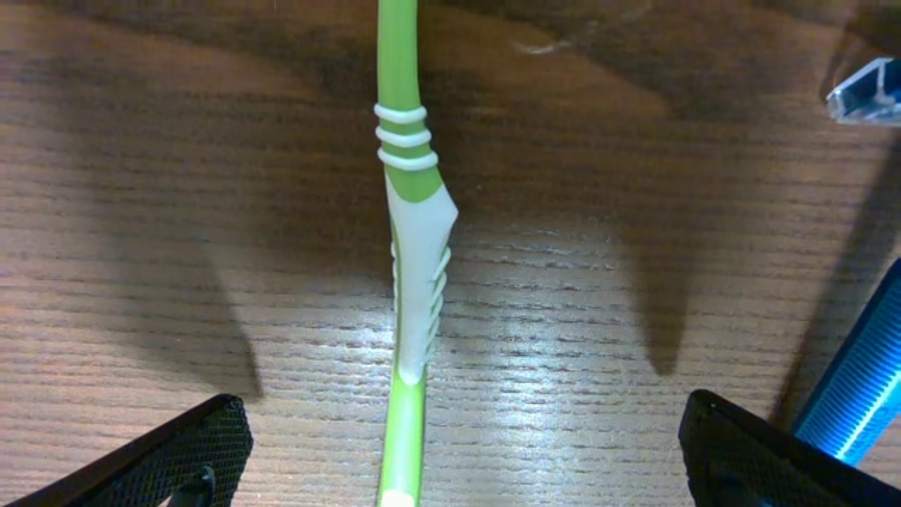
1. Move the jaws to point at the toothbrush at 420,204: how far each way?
The move is 5 mm to the left and 47 mm up.
